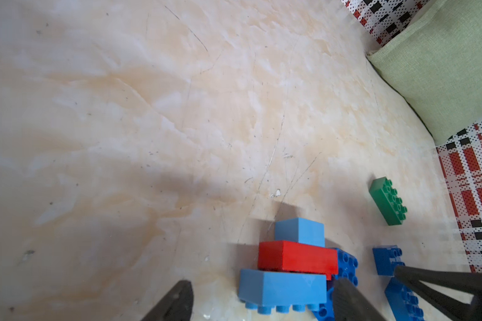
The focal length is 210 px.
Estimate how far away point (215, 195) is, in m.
0.166
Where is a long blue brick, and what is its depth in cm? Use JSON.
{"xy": [268, 290], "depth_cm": 13.7}
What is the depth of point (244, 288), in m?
0.151
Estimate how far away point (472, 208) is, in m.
0.589
